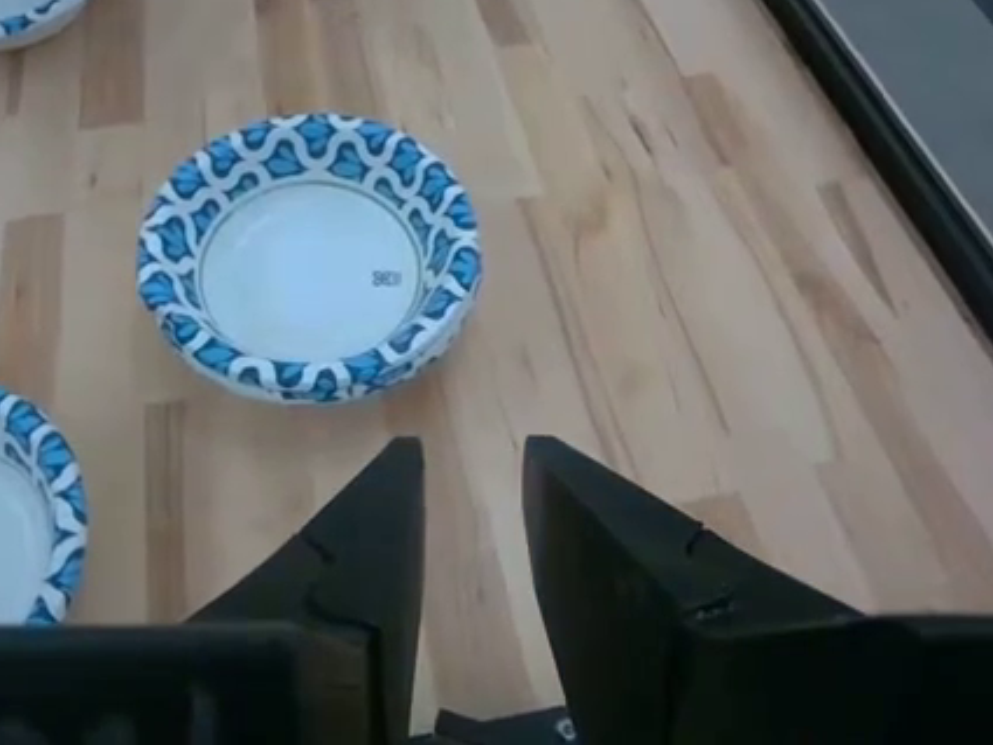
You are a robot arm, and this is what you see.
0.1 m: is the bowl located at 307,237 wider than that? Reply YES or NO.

YES

